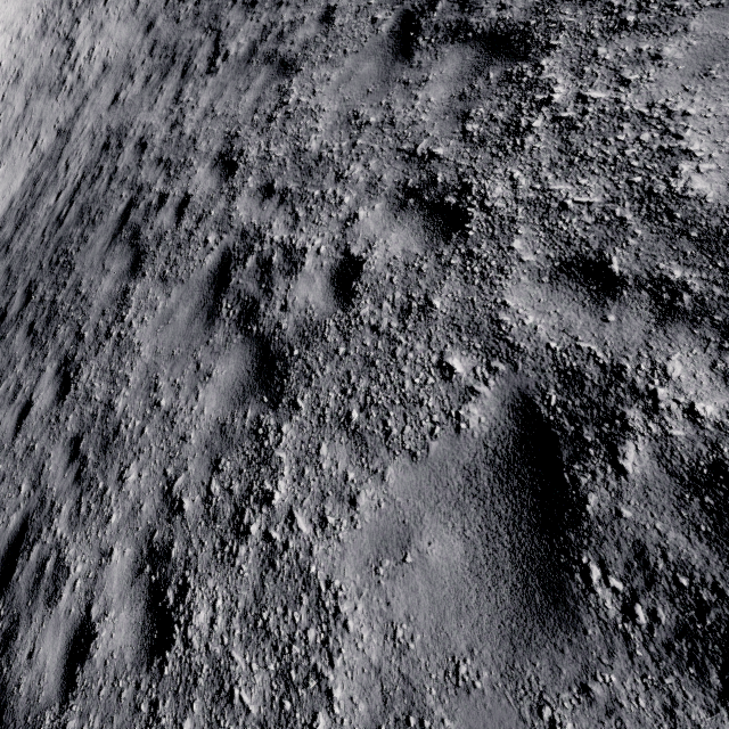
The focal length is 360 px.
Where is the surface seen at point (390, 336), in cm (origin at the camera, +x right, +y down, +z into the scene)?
(21, -23, 298)

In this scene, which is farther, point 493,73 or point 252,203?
point 252,203

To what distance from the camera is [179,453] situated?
3629mm

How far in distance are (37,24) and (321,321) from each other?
79.9ft

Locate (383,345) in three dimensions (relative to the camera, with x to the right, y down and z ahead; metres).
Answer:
(0.15, -0.15, 2.97)

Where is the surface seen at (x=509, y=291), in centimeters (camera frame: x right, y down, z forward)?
(105, -53, 263)

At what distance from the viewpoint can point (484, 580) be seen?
6.59ft

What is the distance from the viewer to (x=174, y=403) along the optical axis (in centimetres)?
399

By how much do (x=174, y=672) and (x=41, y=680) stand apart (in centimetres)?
173

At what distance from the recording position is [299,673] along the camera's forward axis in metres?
2.27

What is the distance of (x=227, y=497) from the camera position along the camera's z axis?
312 centimetres

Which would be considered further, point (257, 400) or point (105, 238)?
point (105, 238)

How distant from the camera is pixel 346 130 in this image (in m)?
4.55

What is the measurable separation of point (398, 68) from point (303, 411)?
4.45 meters

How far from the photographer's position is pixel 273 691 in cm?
230

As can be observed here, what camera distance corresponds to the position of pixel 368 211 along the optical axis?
12.3 feet

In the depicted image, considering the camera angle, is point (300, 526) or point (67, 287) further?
point (67, 287)

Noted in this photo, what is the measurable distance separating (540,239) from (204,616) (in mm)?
3773

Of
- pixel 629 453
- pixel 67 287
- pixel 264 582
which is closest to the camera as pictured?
pixel 629 453

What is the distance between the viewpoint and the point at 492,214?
298 cm

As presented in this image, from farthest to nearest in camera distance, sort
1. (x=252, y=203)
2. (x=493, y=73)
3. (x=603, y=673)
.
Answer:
1. (x=252, y=203)
2. (x=493, y=73)
3. (x=603, y=673)

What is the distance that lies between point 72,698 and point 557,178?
5.77 meters

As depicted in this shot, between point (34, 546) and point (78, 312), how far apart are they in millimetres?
3840
